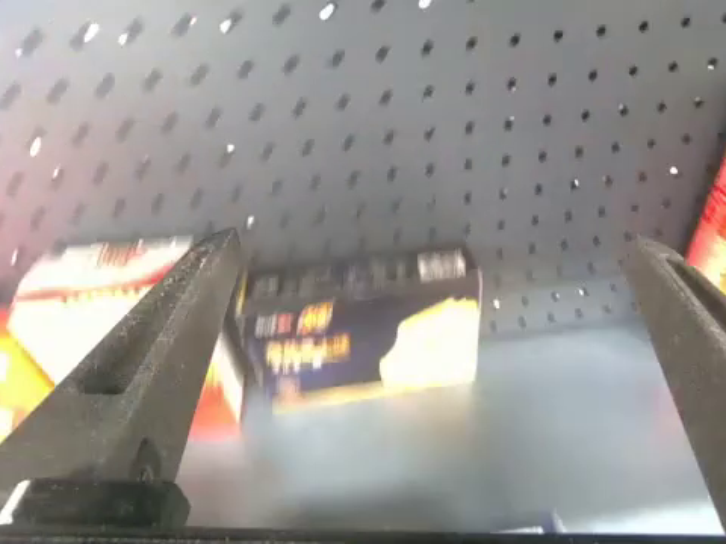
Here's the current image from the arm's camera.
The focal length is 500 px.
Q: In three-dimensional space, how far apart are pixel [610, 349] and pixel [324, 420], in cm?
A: 23.2 centimetres
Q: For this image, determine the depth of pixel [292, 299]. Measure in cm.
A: 32.1 centimetres
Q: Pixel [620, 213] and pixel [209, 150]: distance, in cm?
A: 27.9 centimetres
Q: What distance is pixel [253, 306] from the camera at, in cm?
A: 32.0 centimetres
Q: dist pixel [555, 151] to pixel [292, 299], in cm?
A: 19.3 centimetres
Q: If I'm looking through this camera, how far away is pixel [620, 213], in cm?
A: 34.1 centimetres
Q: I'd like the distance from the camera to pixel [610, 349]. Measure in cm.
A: 38.4 centimetres
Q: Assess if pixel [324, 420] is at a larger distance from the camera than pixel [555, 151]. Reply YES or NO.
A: YES
